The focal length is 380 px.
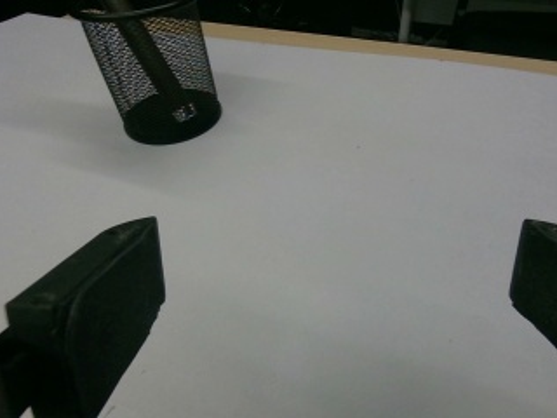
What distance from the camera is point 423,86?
13.29 inches

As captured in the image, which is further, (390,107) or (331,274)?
(390,107)

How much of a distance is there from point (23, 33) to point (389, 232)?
1.827 ft

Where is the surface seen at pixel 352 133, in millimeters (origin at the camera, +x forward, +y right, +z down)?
(294, 58, -59)

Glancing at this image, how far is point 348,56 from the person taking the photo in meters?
0.39

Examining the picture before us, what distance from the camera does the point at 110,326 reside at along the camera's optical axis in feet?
0.21

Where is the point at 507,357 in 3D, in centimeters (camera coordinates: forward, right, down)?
(16.1, 10.1, 6.6)

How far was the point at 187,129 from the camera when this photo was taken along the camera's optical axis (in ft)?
1.00

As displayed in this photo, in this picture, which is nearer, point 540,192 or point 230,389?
point 230,389

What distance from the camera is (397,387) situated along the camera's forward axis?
0.16 metres

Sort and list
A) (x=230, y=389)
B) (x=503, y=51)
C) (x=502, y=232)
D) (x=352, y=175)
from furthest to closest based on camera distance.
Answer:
(x=503, y=51) → (x=352, y=175) → (x=502, y=232) → (x=230, y=389)

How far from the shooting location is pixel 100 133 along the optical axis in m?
0.33

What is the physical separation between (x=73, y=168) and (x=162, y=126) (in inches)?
2.86

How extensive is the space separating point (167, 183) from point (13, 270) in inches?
4.02

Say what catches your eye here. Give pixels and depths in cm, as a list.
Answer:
- cup [154,72]: 26.6 cm

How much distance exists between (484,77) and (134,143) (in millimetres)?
317

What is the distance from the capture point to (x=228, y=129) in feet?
1.03

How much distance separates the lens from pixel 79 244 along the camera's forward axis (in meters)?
0.24
